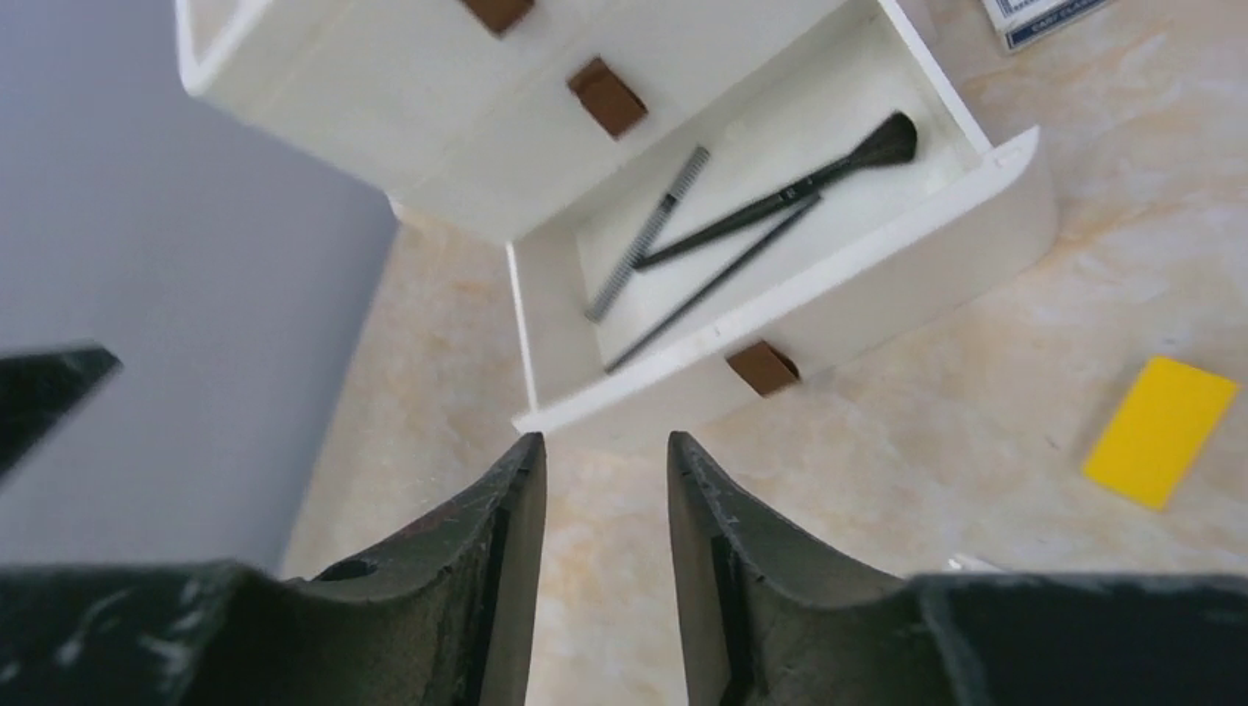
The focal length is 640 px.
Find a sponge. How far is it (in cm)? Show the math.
Pixel: (1176, 403)
Edges: (1119, 493), (1197, 370)
Apparent span = √((1197 - 1119)² + (493 - 370)²) = 146 px
True span ≈ 5.0 cm
Depth = focal length × true span / apparent span = 640 × 5.0 / 146 = 21.9 cm
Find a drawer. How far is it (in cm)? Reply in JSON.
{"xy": [920, 231], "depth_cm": 23.7}
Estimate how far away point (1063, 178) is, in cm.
28.0
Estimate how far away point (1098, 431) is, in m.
0.25
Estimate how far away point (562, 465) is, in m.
0.42
